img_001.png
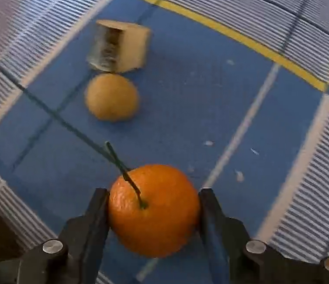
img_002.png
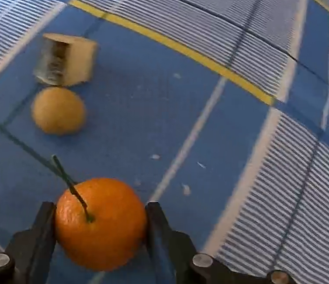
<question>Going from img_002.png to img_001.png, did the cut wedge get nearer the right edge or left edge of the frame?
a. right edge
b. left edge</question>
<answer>a.</answer>
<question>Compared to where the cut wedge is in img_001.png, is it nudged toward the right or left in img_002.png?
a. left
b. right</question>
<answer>a.</answer>
